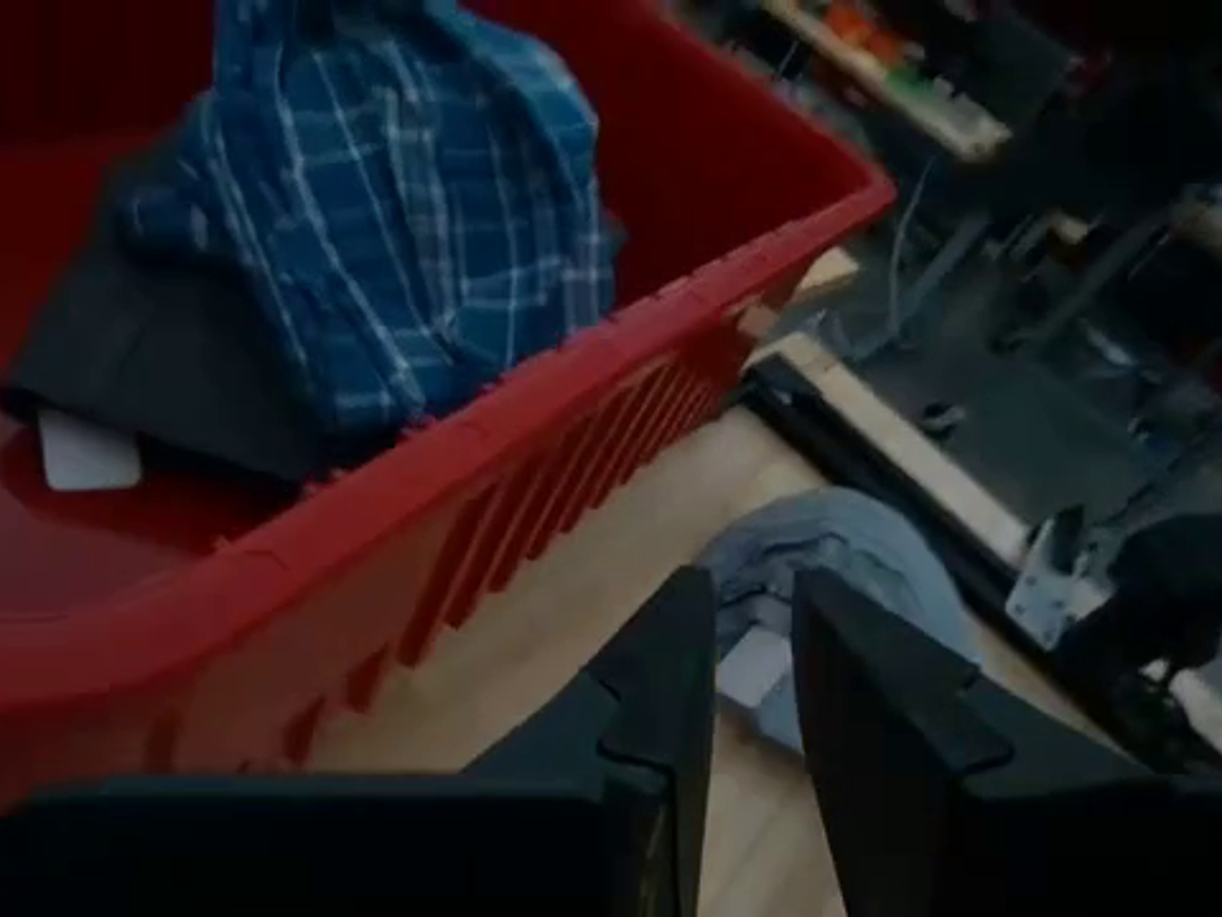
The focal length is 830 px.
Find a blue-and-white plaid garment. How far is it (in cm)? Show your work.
Position in the image: (383, 179)
Opposite edges: (126, 216), (602, 216)
Size in the image = 602 − 126 = 476 px
True size ≈ 21.3 cm
Distance from the camera = focal length × true size ÷ size in the image = 830 × 21.3 ÷ 476 = 37.1 cm
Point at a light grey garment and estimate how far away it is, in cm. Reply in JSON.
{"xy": [823, 531], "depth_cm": 47.4}
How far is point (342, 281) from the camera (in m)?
0.360
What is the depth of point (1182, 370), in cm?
317.2
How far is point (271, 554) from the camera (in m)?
0.164
